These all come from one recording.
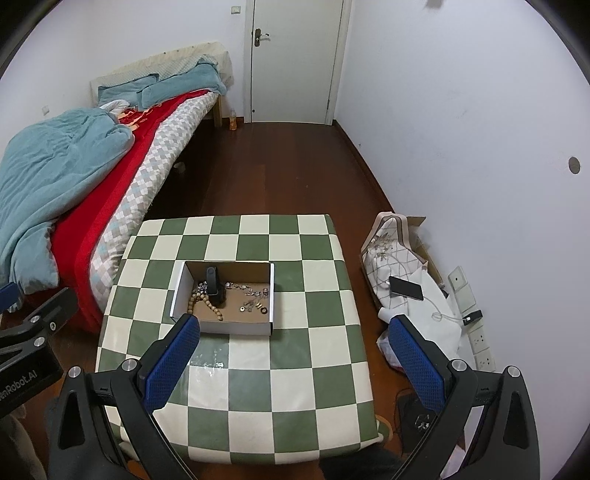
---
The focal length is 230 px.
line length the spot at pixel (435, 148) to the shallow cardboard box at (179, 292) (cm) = 105.8
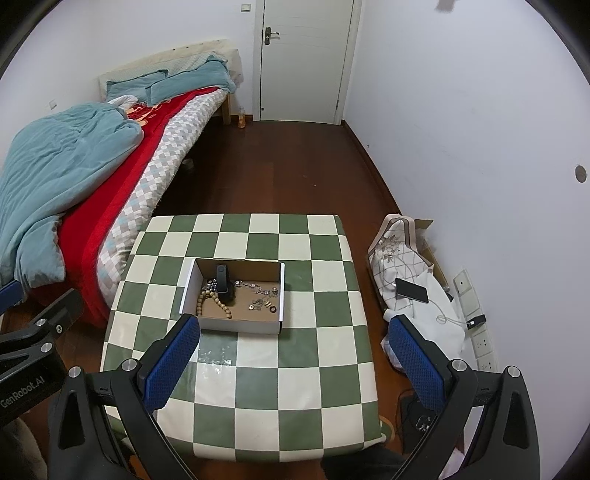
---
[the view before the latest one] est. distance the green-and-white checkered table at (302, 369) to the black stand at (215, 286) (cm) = 21.9
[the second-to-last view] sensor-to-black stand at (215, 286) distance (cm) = 39.8
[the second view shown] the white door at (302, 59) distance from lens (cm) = 154.0
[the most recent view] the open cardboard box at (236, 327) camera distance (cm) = 37.6
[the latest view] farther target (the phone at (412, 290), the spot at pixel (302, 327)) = phone at (412, 290)
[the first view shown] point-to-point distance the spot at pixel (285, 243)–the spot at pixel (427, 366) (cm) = 48.2
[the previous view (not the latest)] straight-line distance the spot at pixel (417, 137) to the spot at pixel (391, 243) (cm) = 55.8
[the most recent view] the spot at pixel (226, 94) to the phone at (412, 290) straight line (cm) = 189.7
